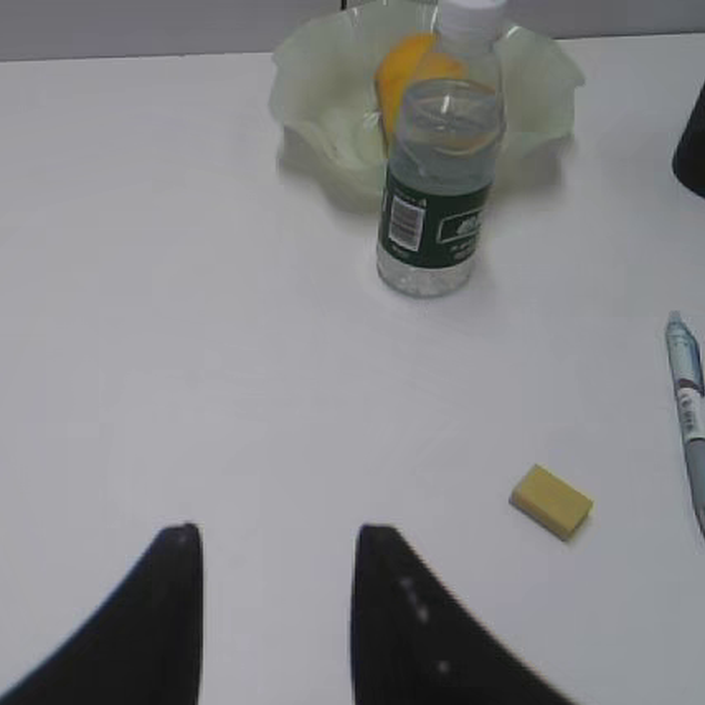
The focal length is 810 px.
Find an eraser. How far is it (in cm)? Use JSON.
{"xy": [553, 501], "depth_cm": 38.5}
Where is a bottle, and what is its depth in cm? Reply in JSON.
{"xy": [440, 184], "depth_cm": 42.9}
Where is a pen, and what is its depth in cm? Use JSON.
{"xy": [690, 430], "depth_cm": 41.3}
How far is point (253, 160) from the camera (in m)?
0.587
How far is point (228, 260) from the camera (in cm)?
51.8
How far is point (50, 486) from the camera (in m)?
0.411
